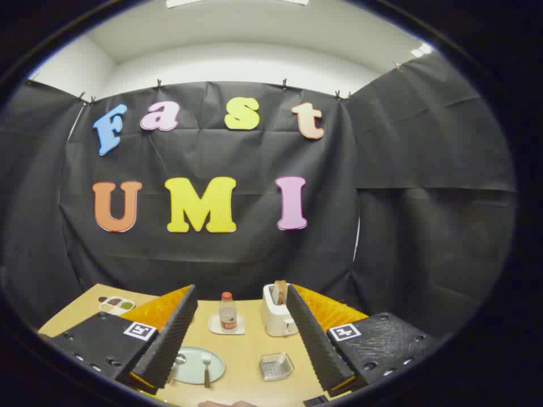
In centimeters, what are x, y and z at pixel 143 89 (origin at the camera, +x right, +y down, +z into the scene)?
(-76.5, -85.7, 70.3)

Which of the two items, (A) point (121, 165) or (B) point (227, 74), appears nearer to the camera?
(A) point (121, 165)

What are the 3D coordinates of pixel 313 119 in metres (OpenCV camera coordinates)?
(0.259, -0.556, 0.938)

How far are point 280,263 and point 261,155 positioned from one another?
64.0 centimetres

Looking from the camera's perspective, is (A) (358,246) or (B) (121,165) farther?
(A) (358,246)

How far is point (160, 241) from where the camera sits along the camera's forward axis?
0.754 m

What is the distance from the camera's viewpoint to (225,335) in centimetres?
46.6

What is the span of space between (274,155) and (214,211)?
43.6 cm

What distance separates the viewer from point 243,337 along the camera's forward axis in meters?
0.464

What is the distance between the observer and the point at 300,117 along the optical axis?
92.0cm

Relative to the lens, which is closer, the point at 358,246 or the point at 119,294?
the point at 119,294

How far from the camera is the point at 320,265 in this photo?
93.1cm

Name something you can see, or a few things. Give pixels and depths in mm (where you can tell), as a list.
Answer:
- table (246, 345)
- plate (218, 370)
- spoon (177, 362)
- toaster (277, 314): 458 mm
- holder (276, 366)
- bottle (228, 311): 468 mm

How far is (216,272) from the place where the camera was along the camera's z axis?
32.31 inches

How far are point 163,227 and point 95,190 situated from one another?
0.509 m

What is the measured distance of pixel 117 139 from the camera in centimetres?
67.8

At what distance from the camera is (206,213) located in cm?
81.9

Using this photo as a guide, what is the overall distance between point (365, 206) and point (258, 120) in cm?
78.1
